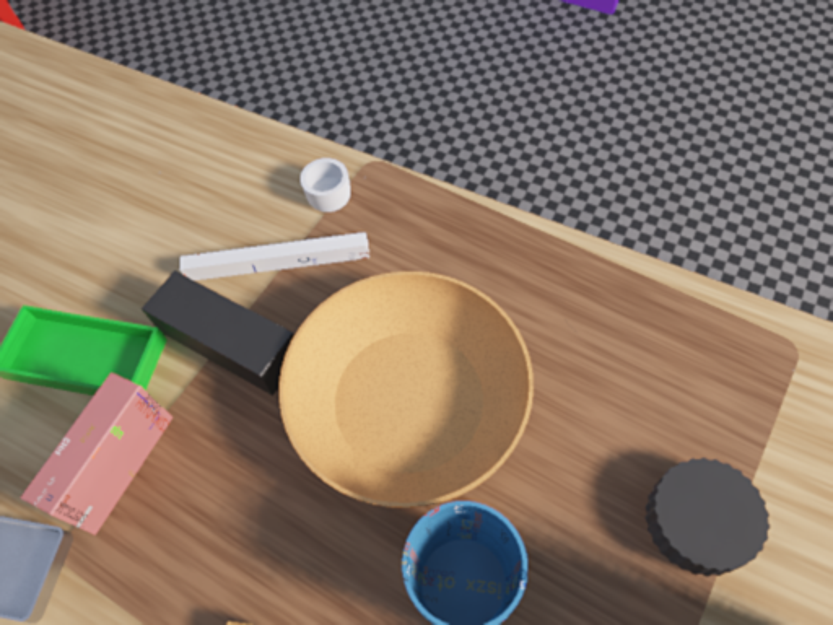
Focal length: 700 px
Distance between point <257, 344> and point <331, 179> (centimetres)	15
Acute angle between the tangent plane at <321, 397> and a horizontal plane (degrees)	37
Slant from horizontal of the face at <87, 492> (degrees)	90
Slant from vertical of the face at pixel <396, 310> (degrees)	48
